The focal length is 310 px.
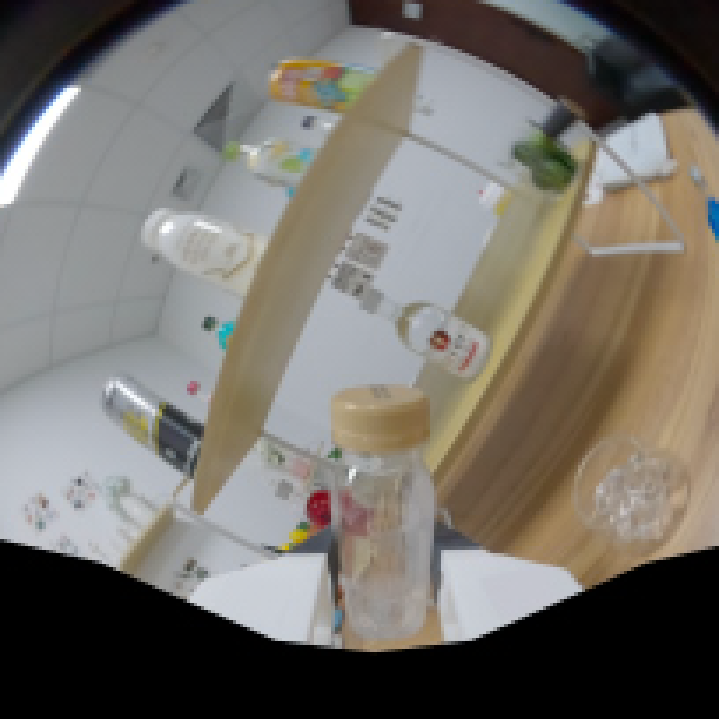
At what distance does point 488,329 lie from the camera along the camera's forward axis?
0.764 ft

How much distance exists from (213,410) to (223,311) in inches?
83.81

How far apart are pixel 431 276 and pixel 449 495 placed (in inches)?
67.50

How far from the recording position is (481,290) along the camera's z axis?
29.7 cm

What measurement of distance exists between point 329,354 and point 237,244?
191.1 centimetres

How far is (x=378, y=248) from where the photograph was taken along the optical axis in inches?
76.45

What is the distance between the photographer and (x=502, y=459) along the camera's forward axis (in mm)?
376

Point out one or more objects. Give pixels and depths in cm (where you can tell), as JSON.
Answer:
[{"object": "clear bottle", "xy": [382, 533]}, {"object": "clear glass", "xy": [632, 491]}, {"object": "wooden shelf board", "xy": [315, 280]}, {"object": "dark bottle", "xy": [156, 428], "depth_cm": 23.7}, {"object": "wooden table", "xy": [639, 368]}, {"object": "green plant", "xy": [544, 156], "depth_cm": 15.9}]

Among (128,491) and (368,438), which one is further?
(128,491)

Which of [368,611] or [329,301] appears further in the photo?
[329,301]

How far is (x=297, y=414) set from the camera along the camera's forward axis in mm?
2212

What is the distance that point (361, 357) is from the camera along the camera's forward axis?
6.891 feet

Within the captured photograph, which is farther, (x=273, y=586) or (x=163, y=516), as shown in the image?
(x=163, y=516)

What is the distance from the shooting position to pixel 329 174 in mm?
185

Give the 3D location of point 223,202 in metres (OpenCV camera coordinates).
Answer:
(-1.028, -1.190, 1.935)

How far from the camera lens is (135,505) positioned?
2.557 feet

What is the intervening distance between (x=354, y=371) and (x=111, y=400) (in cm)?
190.6

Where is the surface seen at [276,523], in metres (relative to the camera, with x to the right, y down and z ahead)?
(-0.369, 0.707, 1.172)
